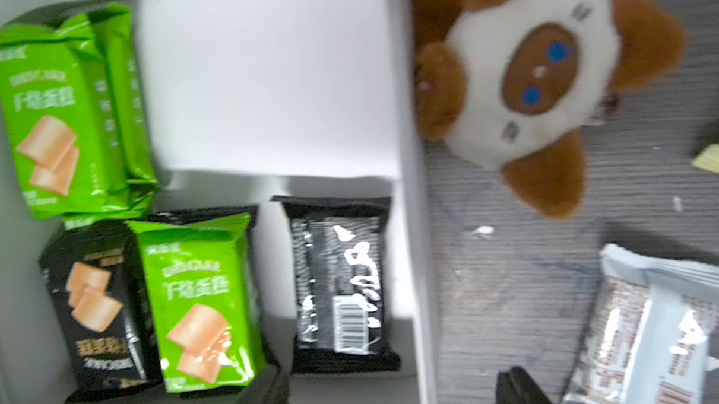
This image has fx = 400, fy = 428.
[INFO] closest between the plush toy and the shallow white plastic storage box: the plush toy
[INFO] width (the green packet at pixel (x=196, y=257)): 1.7 inches
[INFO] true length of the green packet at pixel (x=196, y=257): 2.6 inches
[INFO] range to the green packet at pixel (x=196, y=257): 6.6 inches
